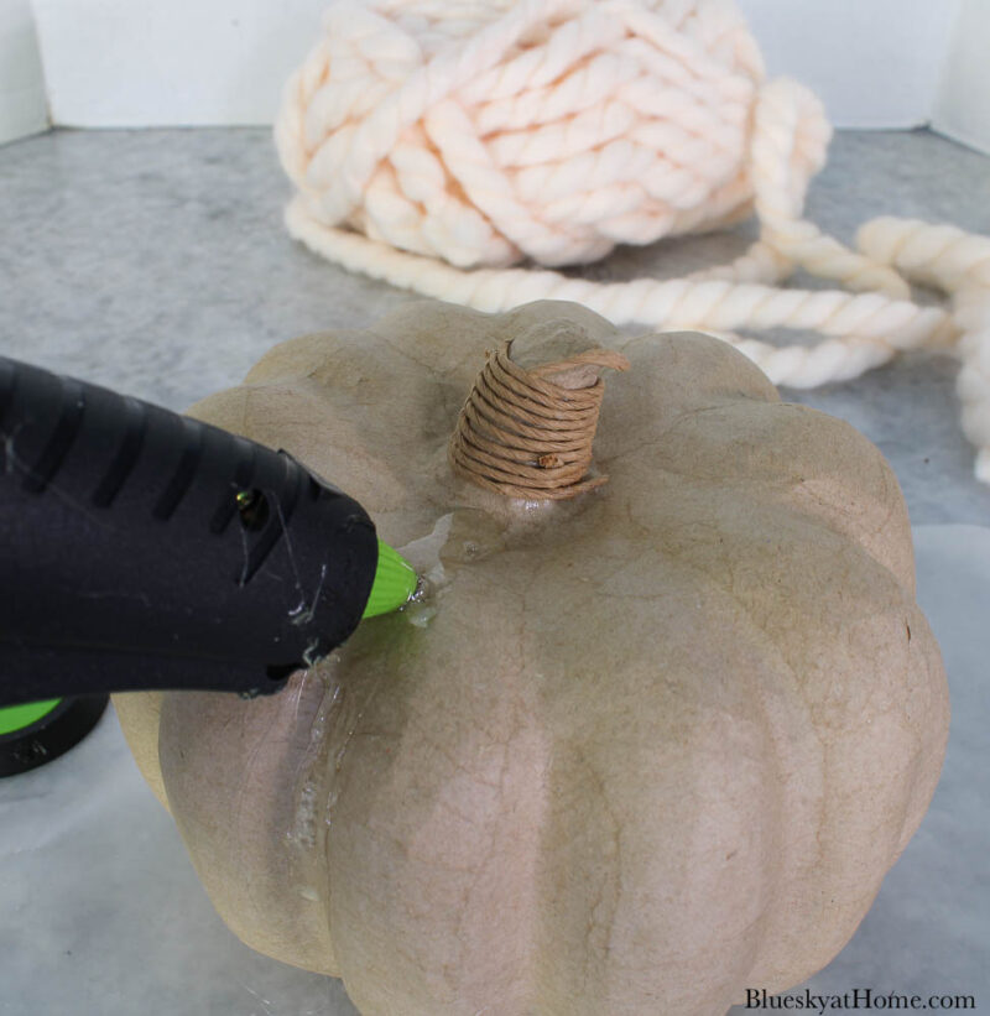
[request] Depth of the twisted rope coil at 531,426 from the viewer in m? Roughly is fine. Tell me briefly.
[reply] Roughly 0.37 m from the viewpoint.
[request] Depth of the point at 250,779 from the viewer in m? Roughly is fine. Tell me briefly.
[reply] Roughly 0.35 m from the viewpoint.
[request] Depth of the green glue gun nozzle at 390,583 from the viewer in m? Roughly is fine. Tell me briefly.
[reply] Roughly 0.34 m from the viewpoint.
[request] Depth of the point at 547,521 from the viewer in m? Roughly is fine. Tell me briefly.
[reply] Roughly 0.38 m from the viewpoint.
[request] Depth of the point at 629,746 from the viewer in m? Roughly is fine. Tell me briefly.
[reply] Roughly 0.34 m from the viewpoint.
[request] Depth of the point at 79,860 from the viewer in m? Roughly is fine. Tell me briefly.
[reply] Roughly 0.43 m from the viewpoint.
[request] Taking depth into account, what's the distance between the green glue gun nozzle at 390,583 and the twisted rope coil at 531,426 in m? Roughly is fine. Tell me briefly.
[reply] Roughly 0.06 m.
